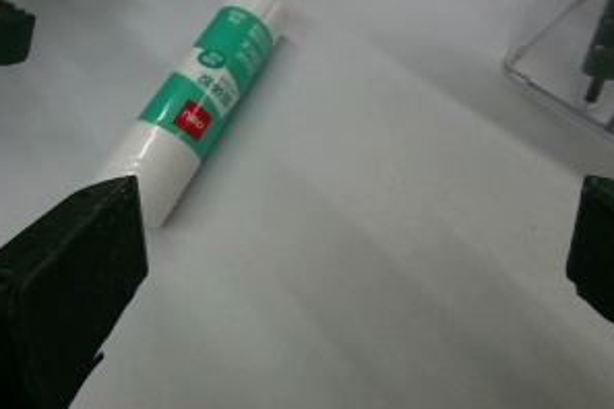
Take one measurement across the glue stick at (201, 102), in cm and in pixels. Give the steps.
True span ≈ 2.3 cm
Edge pixels: (168, 80), (226, 119)
Span in pixels = sqrt((226 - 168)^2 + (119 - 80)^2) = 70 px
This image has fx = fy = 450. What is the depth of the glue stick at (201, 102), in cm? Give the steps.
Depth = focal length * true span / span in pixels = 450 * 2.3 / 70 = 14.8 cm
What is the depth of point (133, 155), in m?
0.137
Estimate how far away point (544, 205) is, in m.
0.135
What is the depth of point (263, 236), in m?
0.142
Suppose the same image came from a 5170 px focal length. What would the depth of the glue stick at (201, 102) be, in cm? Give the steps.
Depth = focal length * true span / span in pixels = 5170 * 2.3 / 70 = 169.9 cm
